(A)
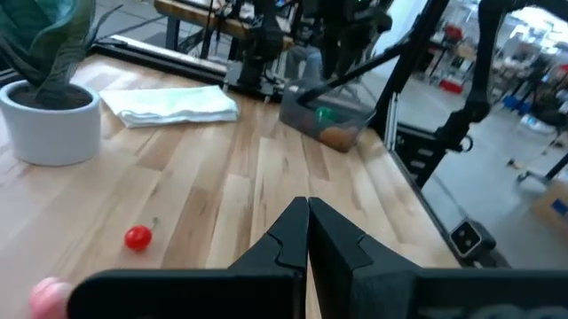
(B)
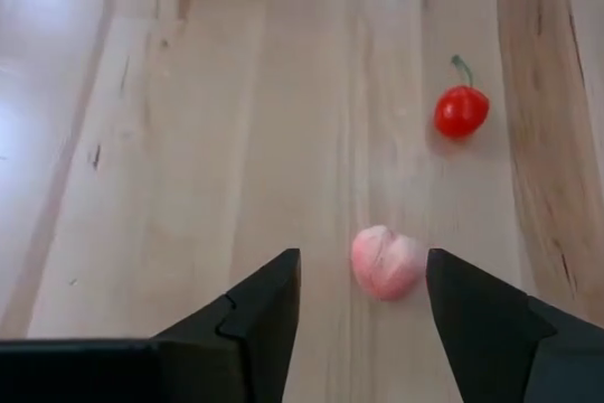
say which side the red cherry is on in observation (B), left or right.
right

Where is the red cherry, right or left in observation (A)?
left

